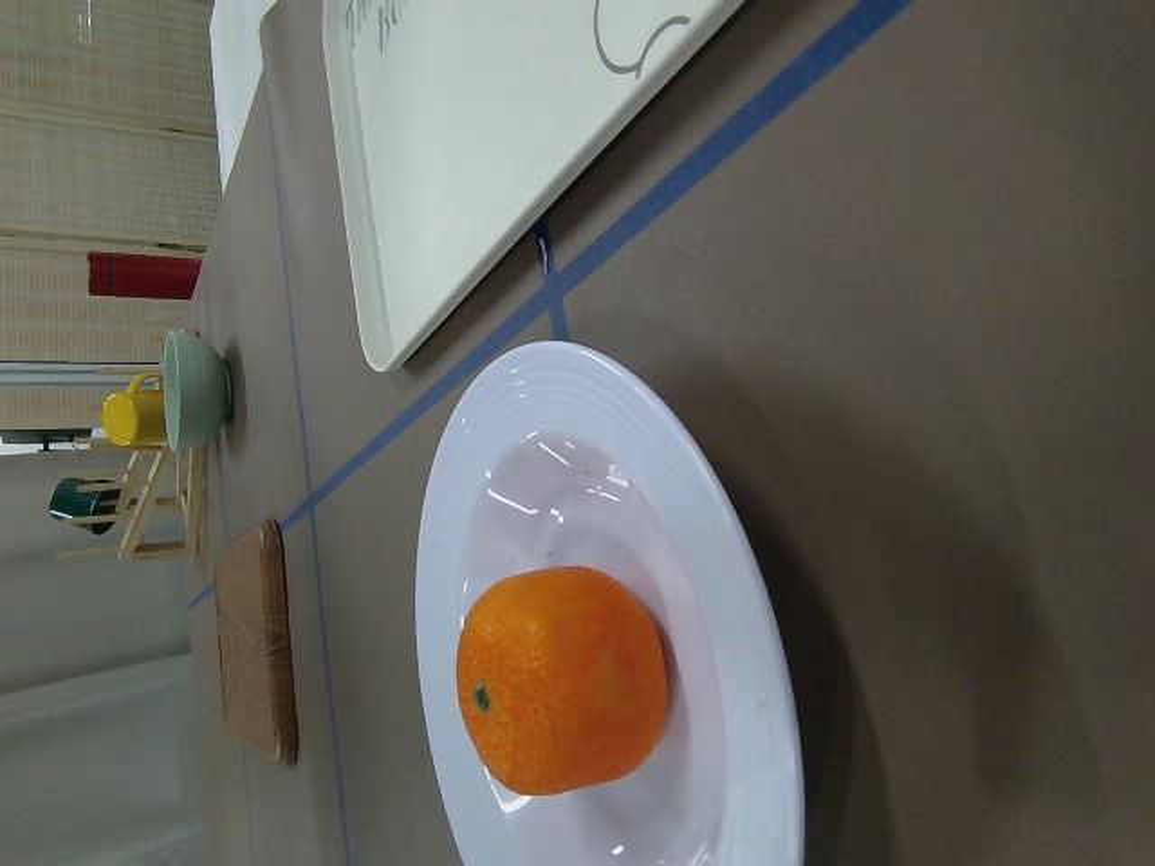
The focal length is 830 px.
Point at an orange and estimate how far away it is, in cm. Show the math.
Position in the image: (563, 693)
Edge pixels: (543, 571), (579, 787)
Size in the image = sqrt((579 - 543)^2 + (787 - 571)^2) = 219 px
Real size ≈ 6.4 cm
Distance = focal length * real size / size in the image = 830 * 6.4 / 219 = 24.3 cm
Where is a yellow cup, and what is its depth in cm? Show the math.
Position in the image: (134, 414)
Edge pixels: (134, 377), (134, 444)
Size in the image = 444 - 377 = 67 px
Real size ≈ 8.5 cm
Distance = focal length * real size / size in the image = 830 * 8.5 / 67 = 105.3 cm
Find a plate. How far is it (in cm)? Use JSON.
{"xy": [563, 464], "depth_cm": 28.6}
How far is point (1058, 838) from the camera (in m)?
0.167
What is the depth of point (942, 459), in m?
0.186
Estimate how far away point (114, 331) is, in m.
1.843
